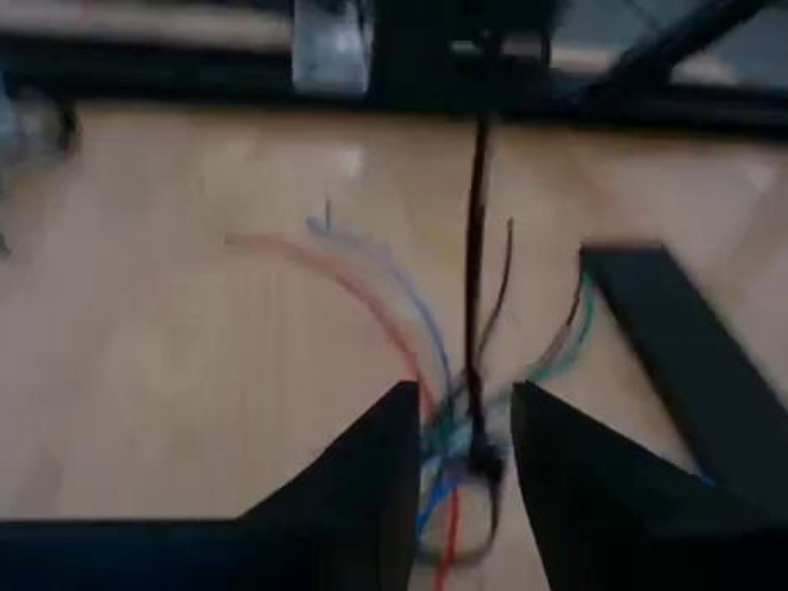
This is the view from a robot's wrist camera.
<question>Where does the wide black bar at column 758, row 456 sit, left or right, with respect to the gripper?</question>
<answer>right</answer>
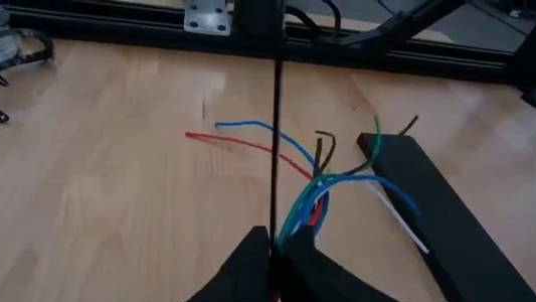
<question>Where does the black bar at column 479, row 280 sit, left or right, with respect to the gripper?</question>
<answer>right</answer>
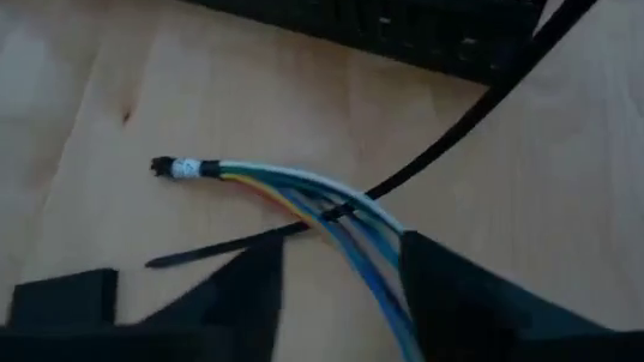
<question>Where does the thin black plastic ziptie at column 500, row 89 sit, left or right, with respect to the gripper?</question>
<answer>right</answer>
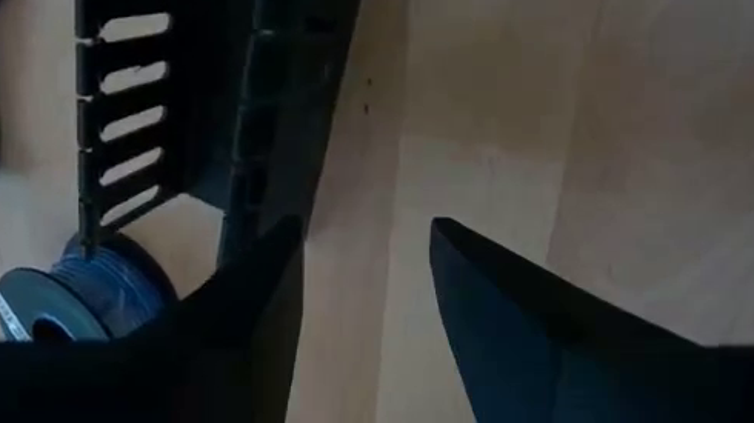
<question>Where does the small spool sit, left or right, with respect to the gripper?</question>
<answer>left</answer>
